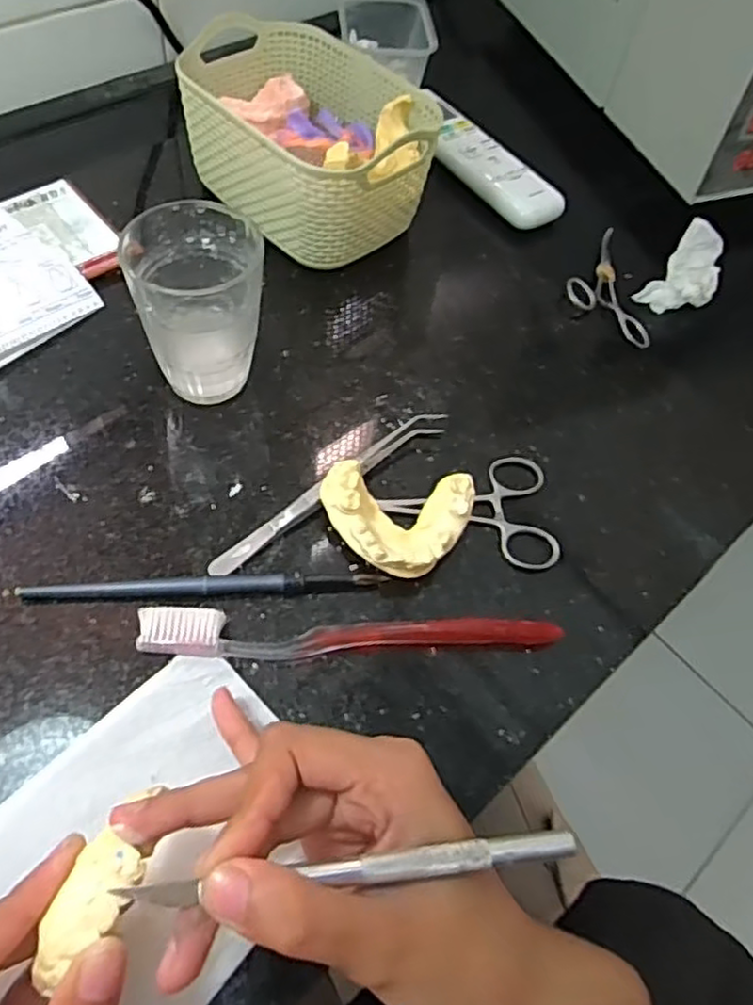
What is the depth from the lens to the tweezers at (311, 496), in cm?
35.6
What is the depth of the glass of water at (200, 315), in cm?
36.8
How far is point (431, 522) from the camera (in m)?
0.321
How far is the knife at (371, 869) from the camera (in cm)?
20.8
